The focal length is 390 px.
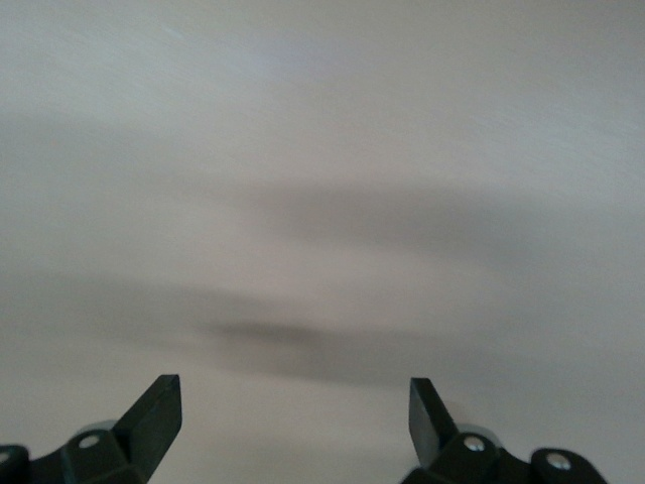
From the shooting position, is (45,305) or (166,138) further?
(45,305)

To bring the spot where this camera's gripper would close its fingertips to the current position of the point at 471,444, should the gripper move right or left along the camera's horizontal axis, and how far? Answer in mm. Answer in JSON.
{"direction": "right", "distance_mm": 50}

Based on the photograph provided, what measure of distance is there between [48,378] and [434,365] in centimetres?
22.8

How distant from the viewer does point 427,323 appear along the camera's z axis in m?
0.22

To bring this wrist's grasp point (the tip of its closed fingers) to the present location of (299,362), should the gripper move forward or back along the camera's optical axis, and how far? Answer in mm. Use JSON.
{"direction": "forward", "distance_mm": 65}

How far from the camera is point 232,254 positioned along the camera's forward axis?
8.27 inches

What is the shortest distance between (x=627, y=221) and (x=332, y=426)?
205 millimetres

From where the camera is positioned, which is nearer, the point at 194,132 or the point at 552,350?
the point at 194,132

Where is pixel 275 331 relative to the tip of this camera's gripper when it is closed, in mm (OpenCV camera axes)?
(-17, -10, 59)

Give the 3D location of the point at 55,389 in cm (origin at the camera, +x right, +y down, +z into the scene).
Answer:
(-15.9, 8.7, 22.9)

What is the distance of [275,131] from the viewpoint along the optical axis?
0.19m

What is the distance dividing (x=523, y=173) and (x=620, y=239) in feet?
0.23

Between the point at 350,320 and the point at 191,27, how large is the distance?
169mm

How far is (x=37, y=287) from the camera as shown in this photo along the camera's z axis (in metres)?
0.21

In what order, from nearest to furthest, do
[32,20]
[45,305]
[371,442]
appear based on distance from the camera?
[32,20]
[45,305]
[371,442]

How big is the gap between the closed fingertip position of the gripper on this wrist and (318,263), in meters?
0.07

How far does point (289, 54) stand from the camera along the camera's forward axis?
0.607 feet

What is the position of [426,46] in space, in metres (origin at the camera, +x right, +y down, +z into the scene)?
(0.049, -0.094, 0.185)

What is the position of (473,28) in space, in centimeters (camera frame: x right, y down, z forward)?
(7.0, -10.2, 18.4)

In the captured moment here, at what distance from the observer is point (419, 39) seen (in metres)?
0.18

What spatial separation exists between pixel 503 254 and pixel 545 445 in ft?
0.44

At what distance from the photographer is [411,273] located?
216 mm

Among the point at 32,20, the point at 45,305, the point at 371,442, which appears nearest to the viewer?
the point at 32,20

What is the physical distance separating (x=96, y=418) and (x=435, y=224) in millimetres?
232

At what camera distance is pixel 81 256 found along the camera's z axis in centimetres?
20.9

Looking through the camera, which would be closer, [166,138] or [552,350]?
[166,138]

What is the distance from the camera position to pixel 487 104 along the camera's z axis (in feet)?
0.63
